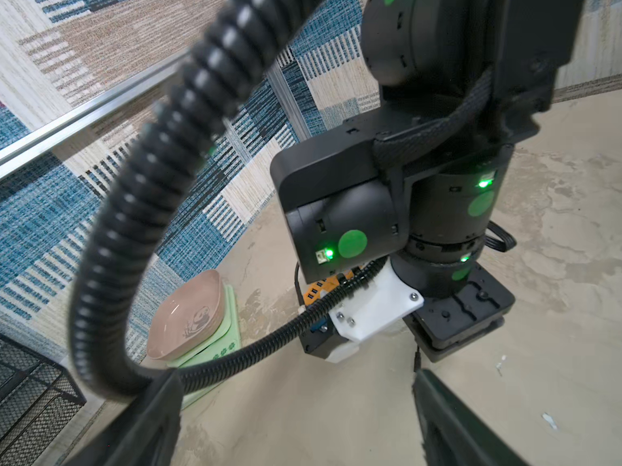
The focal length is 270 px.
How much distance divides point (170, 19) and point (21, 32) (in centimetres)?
27.7

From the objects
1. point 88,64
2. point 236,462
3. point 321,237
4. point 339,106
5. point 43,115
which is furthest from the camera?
point 339,106

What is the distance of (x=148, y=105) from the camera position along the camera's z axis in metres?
0.566

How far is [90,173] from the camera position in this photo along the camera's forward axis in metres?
0.496

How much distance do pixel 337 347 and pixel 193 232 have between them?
1.737 feet

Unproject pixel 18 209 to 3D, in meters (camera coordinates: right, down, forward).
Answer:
(-0.481, -0.036, 0.427)

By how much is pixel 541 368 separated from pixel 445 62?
0.275 m

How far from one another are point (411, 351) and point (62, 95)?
67.9 cm

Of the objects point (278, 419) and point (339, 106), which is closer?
point (278, 419)

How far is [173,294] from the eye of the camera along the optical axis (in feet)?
1.655

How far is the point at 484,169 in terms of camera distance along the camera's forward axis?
5.10 inches

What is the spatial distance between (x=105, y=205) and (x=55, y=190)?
1.914 ft

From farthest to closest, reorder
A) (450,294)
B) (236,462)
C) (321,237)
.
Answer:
(236,462), (450,294), (321,237)

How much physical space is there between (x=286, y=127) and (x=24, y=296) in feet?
2.304

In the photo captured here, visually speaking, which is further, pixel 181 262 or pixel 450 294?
pixel 181 262

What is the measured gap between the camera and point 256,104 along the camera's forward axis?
0.761 meters

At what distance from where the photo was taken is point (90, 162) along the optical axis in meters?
0.496

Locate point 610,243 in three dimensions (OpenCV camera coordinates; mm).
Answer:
(317, 10, 301)

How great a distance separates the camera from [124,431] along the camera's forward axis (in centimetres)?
6.7

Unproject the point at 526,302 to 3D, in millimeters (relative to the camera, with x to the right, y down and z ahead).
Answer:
(226, 69, 296)

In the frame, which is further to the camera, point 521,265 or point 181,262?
point 181,262

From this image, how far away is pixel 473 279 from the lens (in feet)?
0.651

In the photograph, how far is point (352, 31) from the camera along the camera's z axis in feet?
2.051
